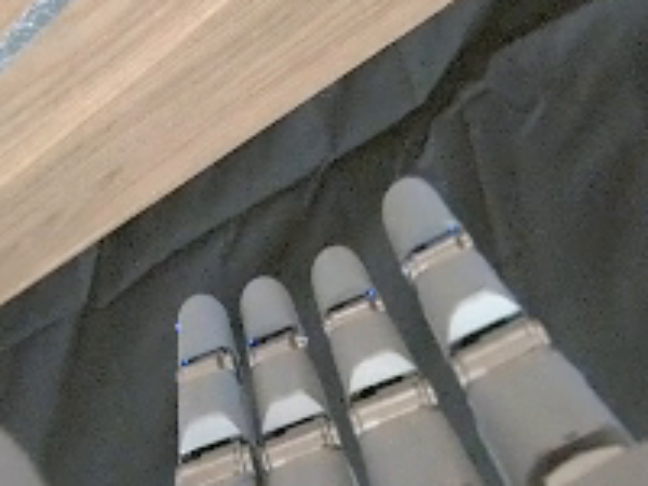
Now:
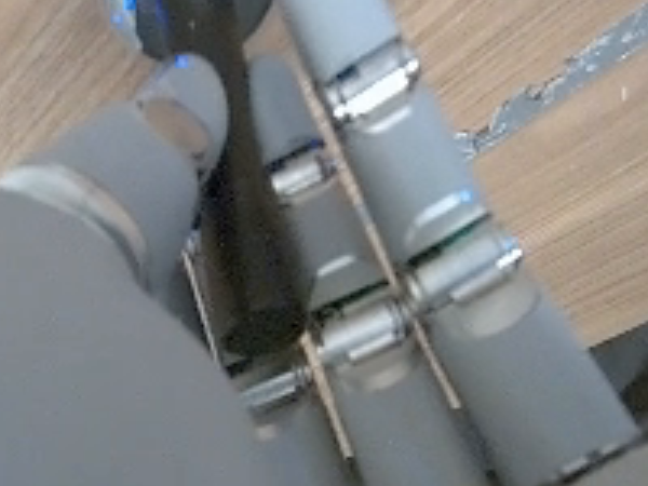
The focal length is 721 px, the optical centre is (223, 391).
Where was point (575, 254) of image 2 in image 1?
out of view
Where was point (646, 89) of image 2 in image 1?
out of view
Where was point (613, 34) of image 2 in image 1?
out of view
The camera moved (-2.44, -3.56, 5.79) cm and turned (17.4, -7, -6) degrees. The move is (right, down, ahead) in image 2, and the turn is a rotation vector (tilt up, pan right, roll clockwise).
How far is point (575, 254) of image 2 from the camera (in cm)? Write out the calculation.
In image 1: out of view, so can't triangulate
Depth ≈ 38.0 cm
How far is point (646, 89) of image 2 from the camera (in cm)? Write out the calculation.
In image 1: out of view, so can't triangulate
Depth ≈ 28.0 cm
